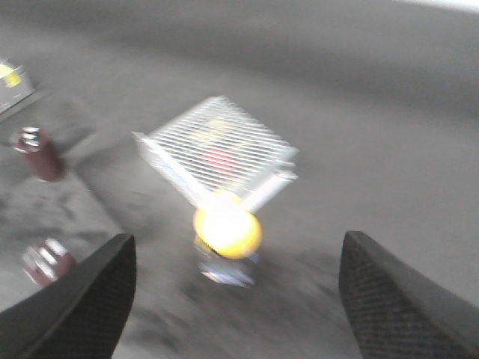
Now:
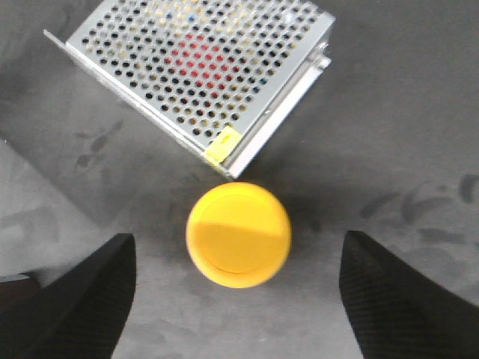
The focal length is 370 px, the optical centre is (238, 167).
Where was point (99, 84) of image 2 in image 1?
[151, 168]
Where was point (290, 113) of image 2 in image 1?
[264, 198]
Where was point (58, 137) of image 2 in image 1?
[121, 192]
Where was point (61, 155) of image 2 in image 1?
[120, 202]
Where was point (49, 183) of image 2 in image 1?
[108, 217]
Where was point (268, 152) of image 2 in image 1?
hidden
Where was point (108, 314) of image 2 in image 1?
on the gripper
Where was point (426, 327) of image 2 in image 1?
on the gripper
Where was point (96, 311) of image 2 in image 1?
on the gripper
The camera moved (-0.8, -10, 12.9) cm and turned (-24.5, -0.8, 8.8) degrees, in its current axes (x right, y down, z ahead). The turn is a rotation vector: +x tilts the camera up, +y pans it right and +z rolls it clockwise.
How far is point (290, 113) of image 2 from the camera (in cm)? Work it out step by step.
Match in image 1: (264, 198)
Lens distortion: small
Corrected for the turn = (264, 198) rotated by (24.5, 0.8, -8.8) degrees = (263, 30)
Parallax in y = 30 - 113 = -83 px
Pixels from centre = 30 - 167 = -137 px
Depth = (focal length * move down - pixels from centre * move ahead) / parallax = (370 * (-10) - (-137) * 12.9) / (-83) = (-3700 - (-1767.3)) / (-83) = -1932.7 / (-83) = 23.3 cm
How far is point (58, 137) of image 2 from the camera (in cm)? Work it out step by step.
Match in image 1: (121, 192)
Lens distortion: small
Corrected for the turn = (121, 192) rotated by (24.5, 0.8, -8.8) degrees = (113, 48)
Parallax in y = 48 - 137 = -89 px
Pixels from centre = 48 - 167 = -119 px
Depth = (focal length * move down - pixels from centre * move ahead) / parallax = (370 * (-10) - (-119) * 12.9) / (-89) = (-3700 - (-1535.1)) / (-89) = -2164.9 / (-89) = 24.3 cm
